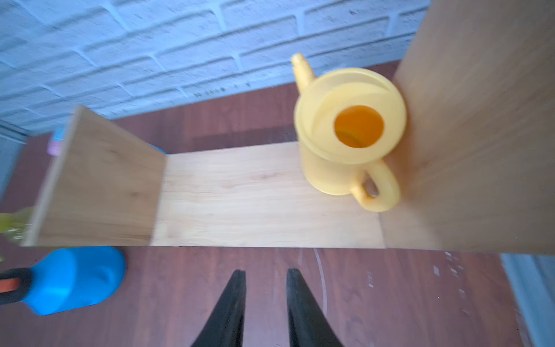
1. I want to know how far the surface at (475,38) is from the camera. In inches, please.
The depth is 3.9in.
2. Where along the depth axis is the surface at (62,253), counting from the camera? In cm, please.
Estimated at 32.9cm.
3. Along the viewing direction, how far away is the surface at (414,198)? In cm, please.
Somewhere near 16.5cm.
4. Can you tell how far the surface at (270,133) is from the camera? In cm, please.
Around 42.4cm.
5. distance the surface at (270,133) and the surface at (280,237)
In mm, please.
223mm or so.
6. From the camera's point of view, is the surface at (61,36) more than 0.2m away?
Yes
